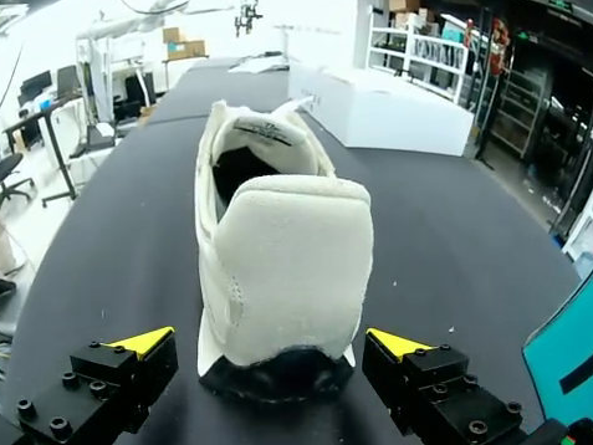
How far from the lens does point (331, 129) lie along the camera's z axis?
0.443m

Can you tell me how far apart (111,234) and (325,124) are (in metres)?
0.395

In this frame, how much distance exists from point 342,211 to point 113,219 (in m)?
0.255

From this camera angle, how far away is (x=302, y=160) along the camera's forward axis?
0.461 ft

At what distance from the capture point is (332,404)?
121 mm

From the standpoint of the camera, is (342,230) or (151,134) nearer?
(342,230)

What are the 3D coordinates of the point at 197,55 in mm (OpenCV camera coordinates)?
(-1469, -2660, 3309)

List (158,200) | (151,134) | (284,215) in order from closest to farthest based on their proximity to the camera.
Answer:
1. (284,215)
2. (158,200)
3. (151,134)

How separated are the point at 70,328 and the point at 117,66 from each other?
15.885ft

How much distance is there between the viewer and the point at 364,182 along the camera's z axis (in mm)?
318

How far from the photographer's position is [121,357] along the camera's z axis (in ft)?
0.206

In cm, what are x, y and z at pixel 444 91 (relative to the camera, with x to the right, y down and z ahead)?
(203.9, -179.9, 285.3)

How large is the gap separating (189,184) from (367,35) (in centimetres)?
537.7

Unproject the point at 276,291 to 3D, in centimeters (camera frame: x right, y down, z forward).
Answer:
(-0.6, 1.9, 7.3)

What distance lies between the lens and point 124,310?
0.151 metres

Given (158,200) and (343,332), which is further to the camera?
(158,200)

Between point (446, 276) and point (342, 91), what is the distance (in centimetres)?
31.7

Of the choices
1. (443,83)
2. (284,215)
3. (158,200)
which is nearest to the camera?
(284,215)

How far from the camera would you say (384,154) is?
15.76 inches

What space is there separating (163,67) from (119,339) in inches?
182.44

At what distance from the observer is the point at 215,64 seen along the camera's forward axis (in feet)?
5.114

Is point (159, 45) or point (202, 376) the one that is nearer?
point (202, 376)

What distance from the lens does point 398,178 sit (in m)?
0.341
